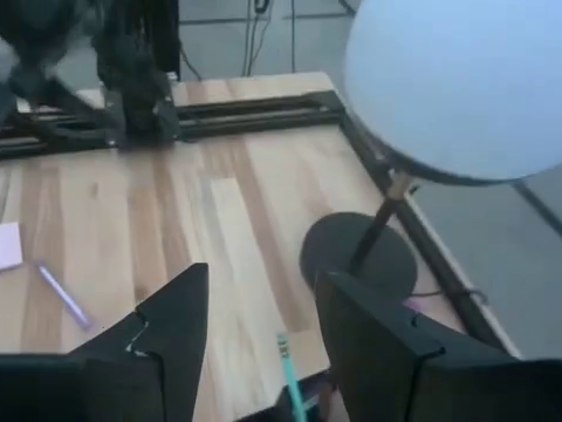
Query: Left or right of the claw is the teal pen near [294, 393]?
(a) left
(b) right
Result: (b)
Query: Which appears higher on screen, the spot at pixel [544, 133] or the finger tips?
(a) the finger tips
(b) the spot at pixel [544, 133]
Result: (b)
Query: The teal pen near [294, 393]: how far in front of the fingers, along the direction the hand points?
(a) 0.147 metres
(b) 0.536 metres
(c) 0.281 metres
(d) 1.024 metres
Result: (a)
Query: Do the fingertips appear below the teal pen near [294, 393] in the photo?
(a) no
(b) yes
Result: (a)
